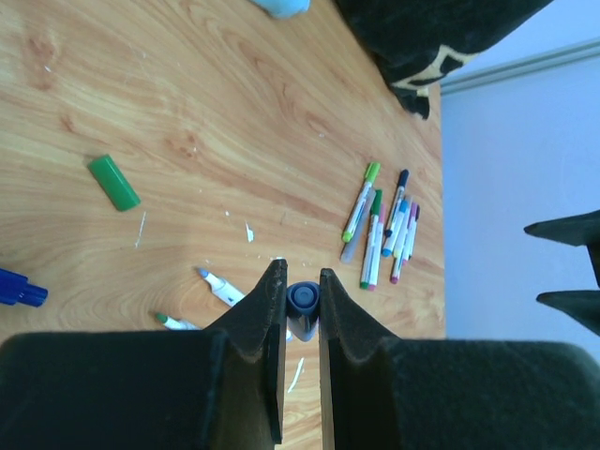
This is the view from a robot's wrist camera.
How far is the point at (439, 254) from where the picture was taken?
0.771 metres.
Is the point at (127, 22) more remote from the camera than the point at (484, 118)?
No.
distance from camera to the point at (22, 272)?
0.164 metres.
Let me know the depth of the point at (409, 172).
0.604 metres.
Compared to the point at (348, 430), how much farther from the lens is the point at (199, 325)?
0.183 metres.
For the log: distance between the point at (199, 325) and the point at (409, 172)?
0.461 metres.
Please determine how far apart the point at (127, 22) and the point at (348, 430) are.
0.247 metres.
